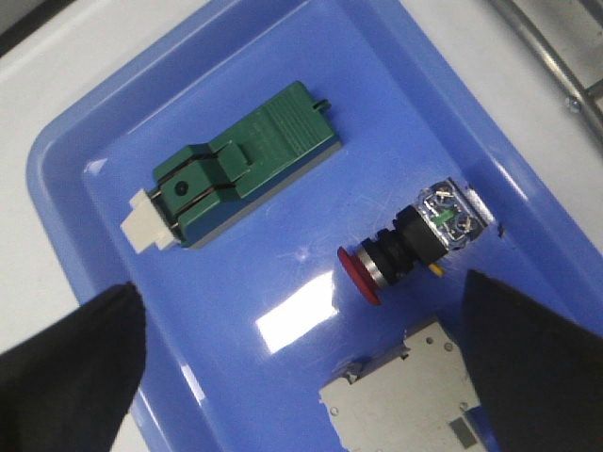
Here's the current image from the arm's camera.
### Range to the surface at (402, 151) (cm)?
28.8 cm

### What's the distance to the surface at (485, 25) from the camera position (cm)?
28.9 cm

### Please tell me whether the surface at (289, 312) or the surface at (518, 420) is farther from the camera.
the surface at (289, 312)

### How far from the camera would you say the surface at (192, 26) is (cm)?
30.0 cm

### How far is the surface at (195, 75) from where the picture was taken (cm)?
32.2 cm

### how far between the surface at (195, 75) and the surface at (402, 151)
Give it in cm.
15.2 cm

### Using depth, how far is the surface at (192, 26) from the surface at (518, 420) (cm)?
28.6 cm

